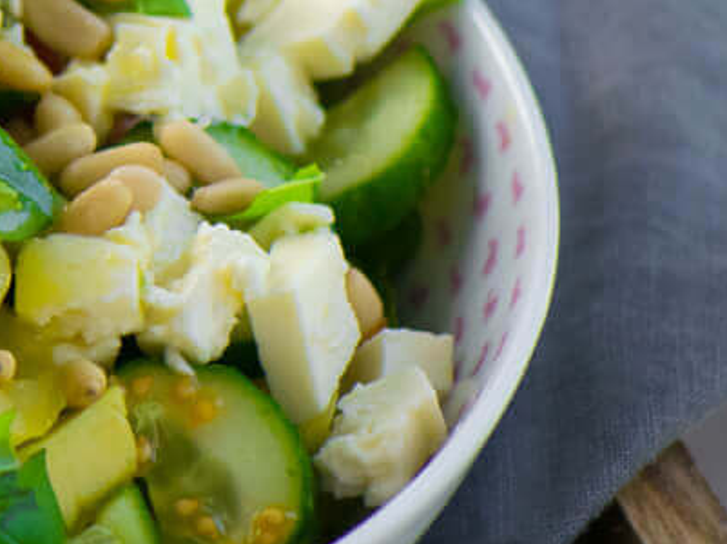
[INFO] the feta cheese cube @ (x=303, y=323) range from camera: 433 mm
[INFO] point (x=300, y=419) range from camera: 437 mm
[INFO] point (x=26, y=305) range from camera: 432 mm
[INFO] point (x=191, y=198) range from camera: 447 mm
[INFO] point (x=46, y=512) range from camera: 412 mm
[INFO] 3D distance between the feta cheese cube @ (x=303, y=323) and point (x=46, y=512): 36 mm
